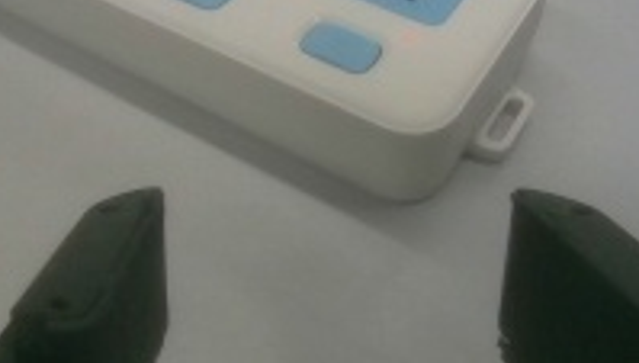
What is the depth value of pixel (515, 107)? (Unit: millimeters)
Pixel (515, 107) sits about 187 millimeters away.

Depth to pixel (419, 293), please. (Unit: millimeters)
Around 160 millimeters.

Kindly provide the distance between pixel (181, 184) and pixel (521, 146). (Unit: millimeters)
roughly 88 millimeters

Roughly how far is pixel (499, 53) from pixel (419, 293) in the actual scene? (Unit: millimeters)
It's about 58 millimeters.

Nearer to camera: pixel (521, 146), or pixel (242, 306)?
Closer: pixel (242, 306)

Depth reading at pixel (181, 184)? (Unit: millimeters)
Estimated at 179 millimeters.

